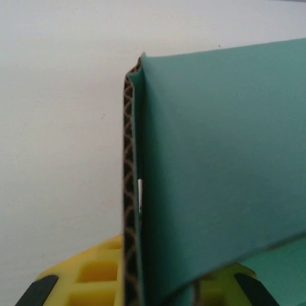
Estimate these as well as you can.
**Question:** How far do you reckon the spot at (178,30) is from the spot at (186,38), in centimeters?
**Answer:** 1.7 cm

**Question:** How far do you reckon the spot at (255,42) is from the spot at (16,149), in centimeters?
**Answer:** 32.0 cm

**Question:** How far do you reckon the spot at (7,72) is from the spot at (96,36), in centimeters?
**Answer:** 10.5 cm

